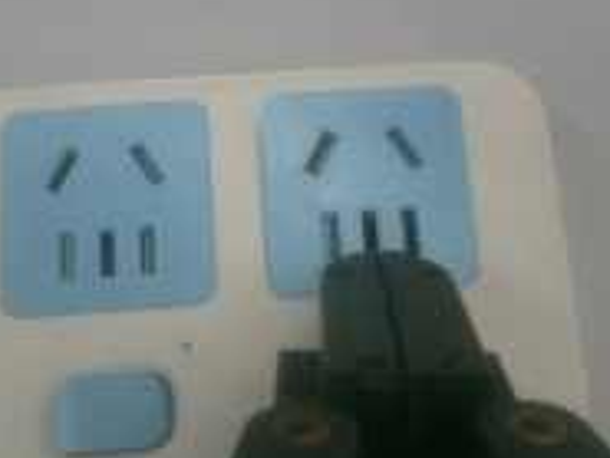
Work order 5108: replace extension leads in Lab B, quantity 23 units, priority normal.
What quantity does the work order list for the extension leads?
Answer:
23 units
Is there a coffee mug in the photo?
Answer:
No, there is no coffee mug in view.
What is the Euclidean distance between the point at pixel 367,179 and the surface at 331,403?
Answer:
5.1 centimeters
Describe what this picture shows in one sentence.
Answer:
A dark gripper is positioned over a white power strip with light blue socket panels and a blue button, resting on a plain grey surface.
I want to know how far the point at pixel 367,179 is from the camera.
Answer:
11.8 centimeters
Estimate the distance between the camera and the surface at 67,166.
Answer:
11.7 centimeters
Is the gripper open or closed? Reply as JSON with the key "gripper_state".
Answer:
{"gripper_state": "closed"}
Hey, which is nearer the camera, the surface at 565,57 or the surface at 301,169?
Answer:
the surface at 301,169
